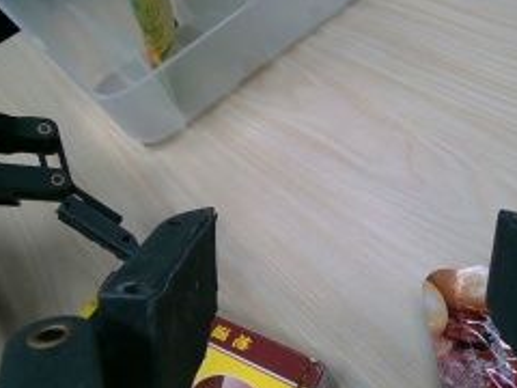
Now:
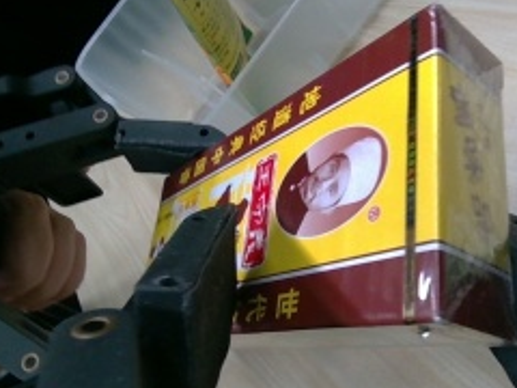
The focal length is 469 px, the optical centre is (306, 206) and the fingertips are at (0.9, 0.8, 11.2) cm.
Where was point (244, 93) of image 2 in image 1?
[169, 77]
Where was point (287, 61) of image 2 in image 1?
[211, 62]
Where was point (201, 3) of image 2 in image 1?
out of view
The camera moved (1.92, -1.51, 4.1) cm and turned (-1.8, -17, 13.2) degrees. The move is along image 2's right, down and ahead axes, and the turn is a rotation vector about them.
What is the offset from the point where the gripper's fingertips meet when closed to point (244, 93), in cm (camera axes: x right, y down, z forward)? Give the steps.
Same point in image 1: (169, 77)
Lens distortion: small
Corrected for the turn = (169, 77) rotated by (1.8, 17, -13.2) degrees = (284, 86)
Disparity in x = 284 - 244 = 40 px
Pixels from centre = 284 - 306 = -22 px
Depth = (focal length * move right - pixels from centre * move ahead) / disparity = (469 * 1.92 - (-22) * 4.1) / 40 = (900.48 - (-90.2)) / 40 = 990.68 / 40 = 24.8 cm
Right of the camera = (x - centre x) * depth / focal length = (244 - 306) * 24.8 / 469 = -3.3 cm
Down from the camera = (y - centre y) * depth / focal length = (93 - 206) * 24.8 / 469 = -6.0 cm
Offset = (right, down, depth) - fingertips = (-3.3, -6.0, 24.8) - (0.9, 0.8, 11.2) = (-4.2, -6.8, 13.6) cm
If I closed now, would that point be between the fingertips? no
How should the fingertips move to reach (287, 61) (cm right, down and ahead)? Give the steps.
Same point in image 1: (211, 62)
Lens distortion: small
Corrected for the turn = (211, 62) rotated by (1.8, 17, -13.2) degrees = (319, 59)
Disparity in x = 319 - 287 = 32 px
Pixels from centre = 319 - 306 = 13 px
Depth = (focal length * move right - pixels from centre * move ahead) / disparity = (469 * 1.92 - 13 * 4.1) / 32 = (900.48 - 53.3) / 32 = 847.18 / 32 = 26.5 cm
Right of the camera = (x - centre x) * depth / focal length = (287 - 306) * 26.5 / 469 = -1.1 cm
Down from the camera = (y - centre y) * depth / focal length = (61 - 206) * 26.5 / 469 = -8.2 cm
Offset = (right, down, depth) - fingertips = (-1.1, -8.2, 26.5) - (0.9, 0.8, 11.2) = (-2.0, -9.0, 15.3) cm
If I closed now, would that point be between the fingertips? no
